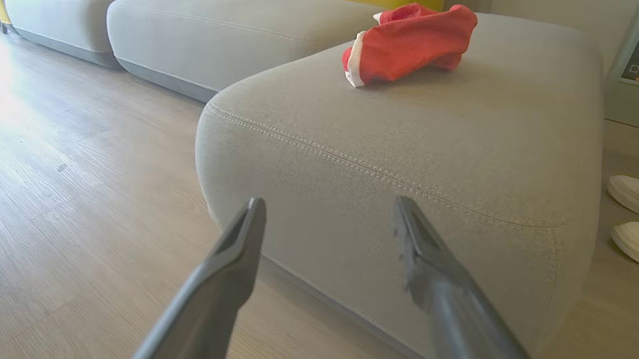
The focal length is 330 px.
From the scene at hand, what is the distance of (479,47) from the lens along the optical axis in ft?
2.142

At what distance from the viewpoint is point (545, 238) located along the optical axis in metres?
0.303

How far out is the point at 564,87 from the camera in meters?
0.501

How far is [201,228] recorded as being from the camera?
76.2 cm

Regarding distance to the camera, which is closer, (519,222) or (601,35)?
(519,222)

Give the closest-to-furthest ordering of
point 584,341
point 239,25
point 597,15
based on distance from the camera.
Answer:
point 584,341 < point 239,25 < point 597,15

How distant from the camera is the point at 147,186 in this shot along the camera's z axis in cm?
87.9

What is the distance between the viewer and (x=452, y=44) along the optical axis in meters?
0.472

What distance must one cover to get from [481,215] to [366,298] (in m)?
0.199

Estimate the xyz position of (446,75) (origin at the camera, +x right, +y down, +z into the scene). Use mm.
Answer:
(206, -170, 521)

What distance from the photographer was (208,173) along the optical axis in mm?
554

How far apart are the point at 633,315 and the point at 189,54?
1.342 m

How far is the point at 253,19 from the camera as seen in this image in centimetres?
93.0

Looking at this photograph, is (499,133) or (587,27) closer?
(499,133)

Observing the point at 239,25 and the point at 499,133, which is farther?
the point at 239,25

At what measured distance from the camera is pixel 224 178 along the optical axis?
1.748 ft

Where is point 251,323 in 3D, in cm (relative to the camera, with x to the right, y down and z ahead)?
(-11.8, 24.8, 58.5)

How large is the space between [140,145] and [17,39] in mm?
1743

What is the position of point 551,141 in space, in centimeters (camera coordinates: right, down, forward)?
(28.2, -4.6, 38.0)

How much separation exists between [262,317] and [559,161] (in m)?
0.514

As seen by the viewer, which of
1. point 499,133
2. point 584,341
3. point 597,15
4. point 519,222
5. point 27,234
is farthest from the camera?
point 597,15

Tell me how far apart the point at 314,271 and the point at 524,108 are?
0.376 metres

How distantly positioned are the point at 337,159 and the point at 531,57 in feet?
1.648
